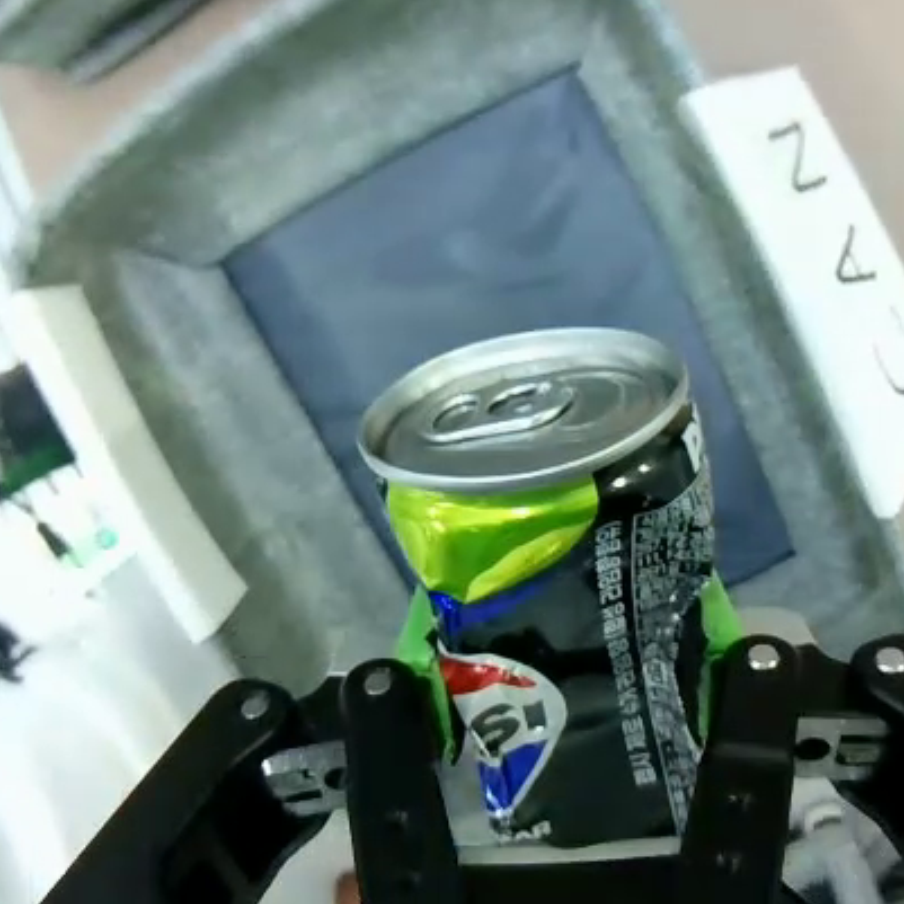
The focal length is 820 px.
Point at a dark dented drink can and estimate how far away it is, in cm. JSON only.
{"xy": [537, 458], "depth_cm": 11.8}
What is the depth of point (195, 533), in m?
0.276
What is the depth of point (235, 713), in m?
0.105
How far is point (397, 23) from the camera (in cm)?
25.2
